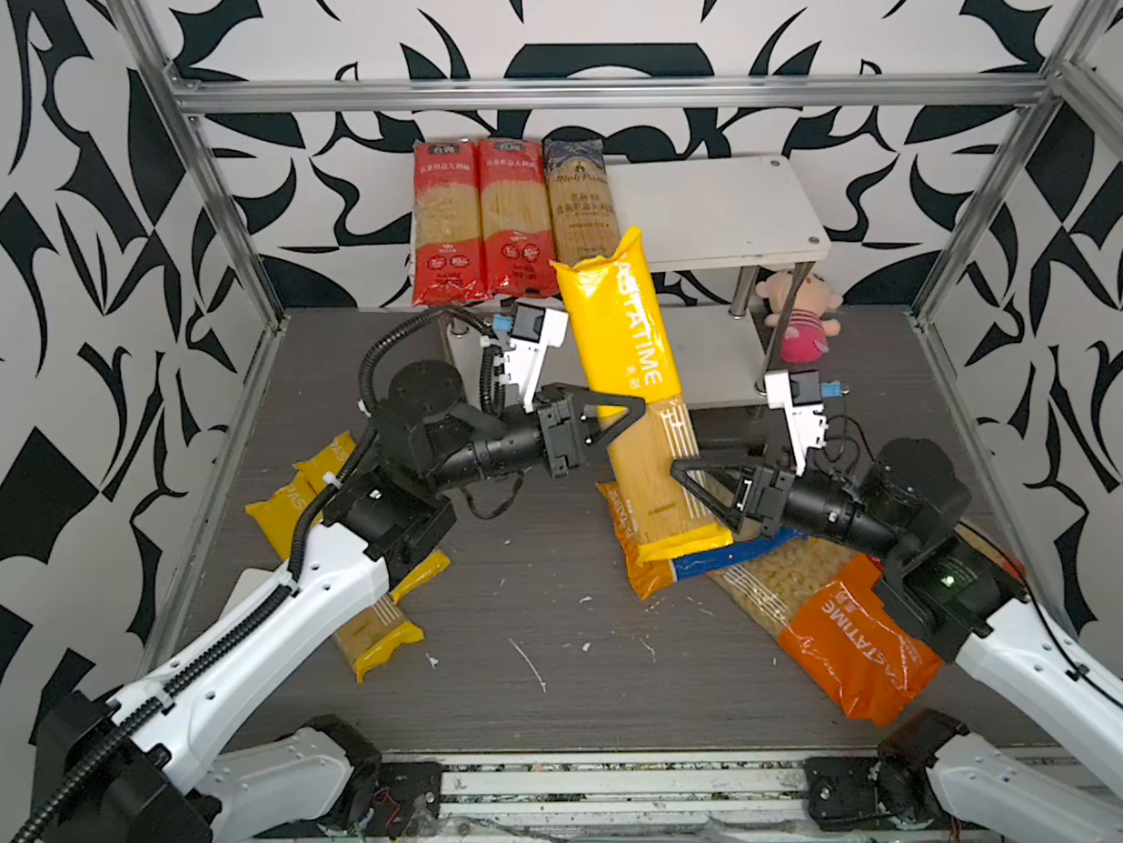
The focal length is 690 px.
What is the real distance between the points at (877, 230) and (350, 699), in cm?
106.4
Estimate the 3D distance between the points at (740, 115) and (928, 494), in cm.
68.4
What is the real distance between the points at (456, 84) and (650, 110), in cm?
28.0
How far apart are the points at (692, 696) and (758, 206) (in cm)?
61.1
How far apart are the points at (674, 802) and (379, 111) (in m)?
0.973
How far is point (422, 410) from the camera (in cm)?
51.0
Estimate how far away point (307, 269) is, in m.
1.214
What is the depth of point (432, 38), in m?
0.913
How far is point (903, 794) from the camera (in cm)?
66.2
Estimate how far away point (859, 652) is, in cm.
83.7
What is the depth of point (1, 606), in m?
0.680
